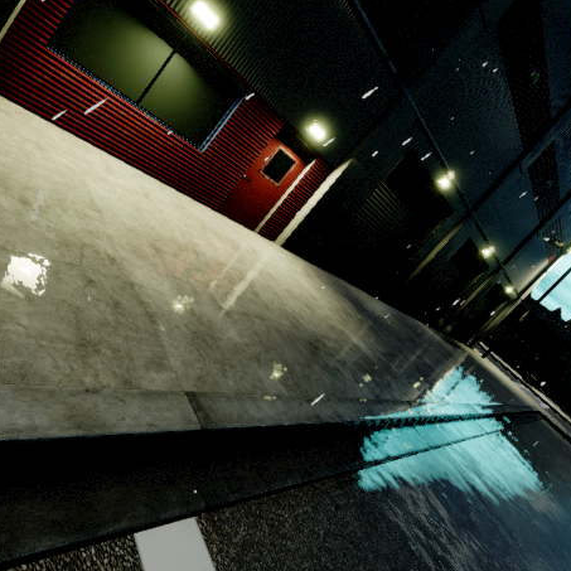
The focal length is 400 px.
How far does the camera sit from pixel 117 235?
4377 mm

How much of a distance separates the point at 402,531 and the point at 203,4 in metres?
7.31

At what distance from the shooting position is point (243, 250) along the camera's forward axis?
25.2ft

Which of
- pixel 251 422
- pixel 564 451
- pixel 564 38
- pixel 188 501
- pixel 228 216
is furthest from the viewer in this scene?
pixel 564 451

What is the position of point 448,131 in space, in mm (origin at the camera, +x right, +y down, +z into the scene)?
(4866, -4662, 11717)

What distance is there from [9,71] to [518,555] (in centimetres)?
957

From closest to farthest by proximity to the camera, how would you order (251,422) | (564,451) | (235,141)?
(251,422), (235,141), (564,451)

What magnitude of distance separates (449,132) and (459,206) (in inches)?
162

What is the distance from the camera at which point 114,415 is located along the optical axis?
8.00 ft

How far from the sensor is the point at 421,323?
2023 centimetres

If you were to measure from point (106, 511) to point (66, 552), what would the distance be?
0.78ft

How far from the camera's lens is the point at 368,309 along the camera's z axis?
12.3 meters

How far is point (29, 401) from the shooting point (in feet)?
6.94

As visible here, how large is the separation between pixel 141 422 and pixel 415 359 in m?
9.42

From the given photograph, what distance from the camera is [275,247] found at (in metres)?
10.0

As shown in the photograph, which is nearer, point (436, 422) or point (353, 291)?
point (436, 422)

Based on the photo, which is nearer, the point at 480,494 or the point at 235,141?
the point at 480,494

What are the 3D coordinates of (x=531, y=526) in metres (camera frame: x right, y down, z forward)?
(4.12, 3.97, 7.39)

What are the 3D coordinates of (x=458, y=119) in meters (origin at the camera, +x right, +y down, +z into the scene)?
(5.13, -5.00, 11.59)

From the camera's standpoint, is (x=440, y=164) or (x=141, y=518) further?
(x=440, y=164)

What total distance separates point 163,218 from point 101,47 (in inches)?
110

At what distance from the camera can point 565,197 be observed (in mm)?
21191

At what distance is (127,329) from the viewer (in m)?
3.20
